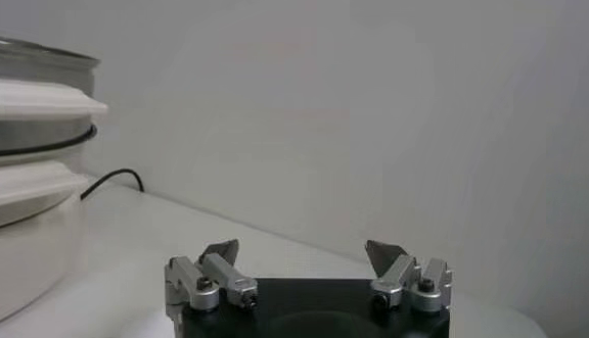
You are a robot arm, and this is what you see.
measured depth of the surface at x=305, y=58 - 492 millimeters
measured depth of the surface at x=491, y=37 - 422 millimeters
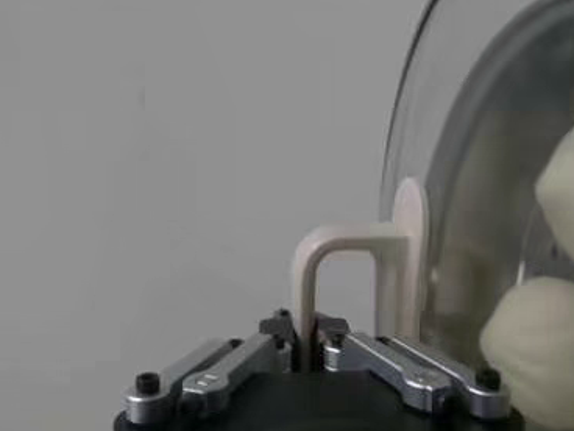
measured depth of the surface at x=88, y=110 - 525 millimeters
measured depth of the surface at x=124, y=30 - 520 millimeters
